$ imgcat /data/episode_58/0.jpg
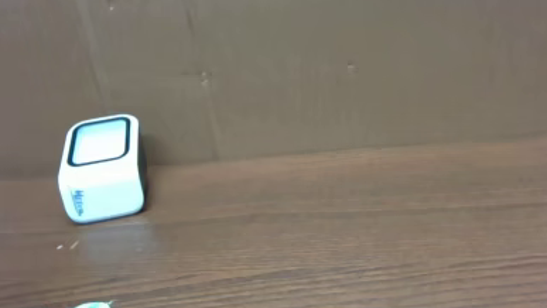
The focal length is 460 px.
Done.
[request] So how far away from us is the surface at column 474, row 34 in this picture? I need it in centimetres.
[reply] 54.9 centimeters
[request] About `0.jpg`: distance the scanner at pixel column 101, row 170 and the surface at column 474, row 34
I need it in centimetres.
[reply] 46.6 centimeters
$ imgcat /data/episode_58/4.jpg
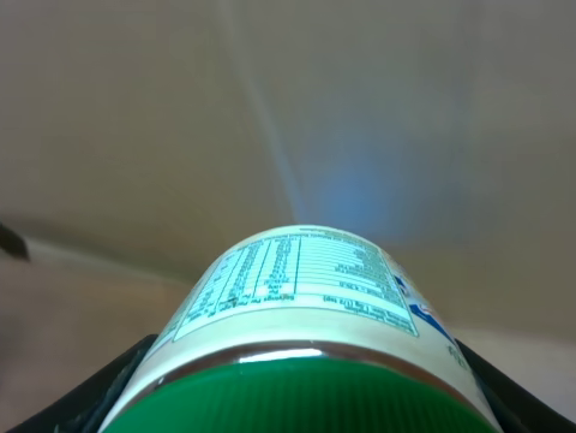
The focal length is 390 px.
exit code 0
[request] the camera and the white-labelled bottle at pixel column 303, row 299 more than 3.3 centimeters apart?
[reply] yep
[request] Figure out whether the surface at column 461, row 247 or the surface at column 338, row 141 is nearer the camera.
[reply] the surface at column 338, row 141
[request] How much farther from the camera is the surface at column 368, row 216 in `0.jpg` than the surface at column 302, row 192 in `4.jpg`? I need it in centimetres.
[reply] 12.8 centimeters
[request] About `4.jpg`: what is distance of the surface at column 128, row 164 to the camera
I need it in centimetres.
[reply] 39.5 centimeters
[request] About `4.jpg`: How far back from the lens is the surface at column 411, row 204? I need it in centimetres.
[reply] 30.8 centimeters
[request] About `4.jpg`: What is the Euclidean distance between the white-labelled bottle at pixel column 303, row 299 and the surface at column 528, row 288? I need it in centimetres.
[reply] 35.2 centimeters
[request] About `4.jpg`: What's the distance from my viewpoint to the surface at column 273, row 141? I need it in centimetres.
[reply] 30.3 centimeters
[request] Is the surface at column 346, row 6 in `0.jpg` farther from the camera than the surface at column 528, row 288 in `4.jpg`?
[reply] yep
